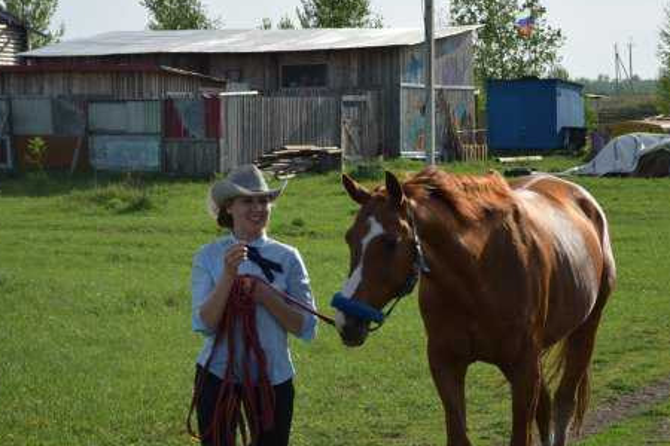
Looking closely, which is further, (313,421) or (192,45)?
(192,45)

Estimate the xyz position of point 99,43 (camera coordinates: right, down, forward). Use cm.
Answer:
(-794, -604, 4781)

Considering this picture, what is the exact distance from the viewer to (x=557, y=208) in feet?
27.9

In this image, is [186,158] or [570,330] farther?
[186,158]

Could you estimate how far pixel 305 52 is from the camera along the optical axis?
4317 centimetres

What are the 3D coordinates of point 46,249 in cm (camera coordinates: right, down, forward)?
(-432, 39, 2123)

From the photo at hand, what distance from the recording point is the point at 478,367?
12.2 meters

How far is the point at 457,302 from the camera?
6.80 metres

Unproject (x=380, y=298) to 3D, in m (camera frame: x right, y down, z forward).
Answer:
(0.20, 0.33, 6.20)

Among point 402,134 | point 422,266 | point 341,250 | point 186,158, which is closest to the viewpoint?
point 422,266

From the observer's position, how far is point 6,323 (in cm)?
1426

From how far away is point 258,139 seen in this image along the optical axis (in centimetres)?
3579

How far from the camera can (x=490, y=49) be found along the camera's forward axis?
6366 centimetres

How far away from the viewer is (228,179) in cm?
617

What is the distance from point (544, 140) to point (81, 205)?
24.7 m

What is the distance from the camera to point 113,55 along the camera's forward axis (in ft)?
146

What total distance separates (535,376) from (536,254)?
67 centimetres

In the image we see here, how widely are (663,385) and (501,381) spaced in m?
1.34

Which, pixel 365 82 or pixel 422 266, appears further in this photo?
pixel 365 82

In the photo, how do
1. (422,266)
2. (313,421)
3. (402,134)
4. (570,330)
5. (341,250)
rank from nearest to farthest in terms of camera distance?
(422,266)
(570,330)
(313,421)
(341,250)
(402,134)

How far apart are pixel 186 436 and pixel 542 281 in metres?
3.29

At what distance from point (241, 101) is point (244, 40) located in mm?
11146

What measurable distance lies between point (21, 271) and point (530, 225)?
484 inches
